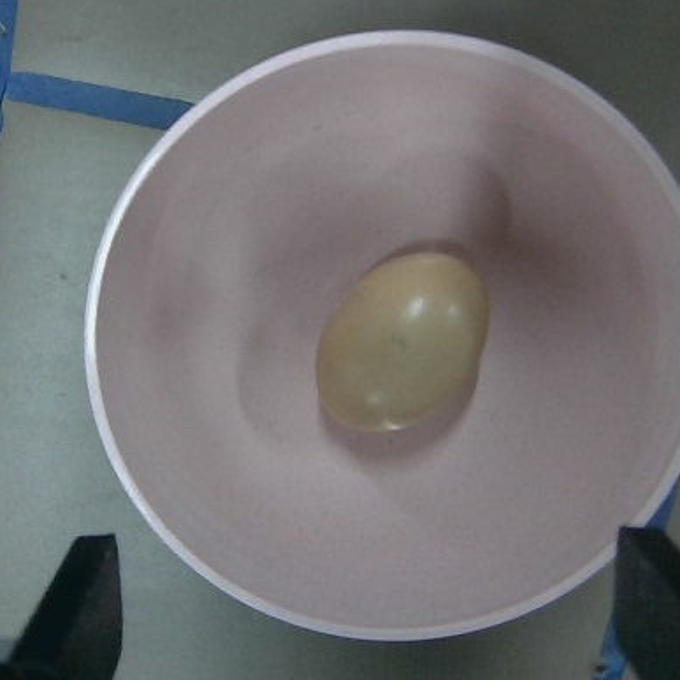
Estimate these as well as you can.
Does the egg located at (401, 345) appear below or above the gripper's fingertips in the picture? Above.
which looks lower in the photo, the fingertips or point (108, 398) The fingertips.
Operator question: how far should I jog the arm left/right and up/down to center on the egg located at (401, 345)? Right by 15 millimetres / up by 28 millimetres.
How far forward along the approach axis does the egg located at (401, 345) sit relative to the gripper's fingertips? 64 millimetres.
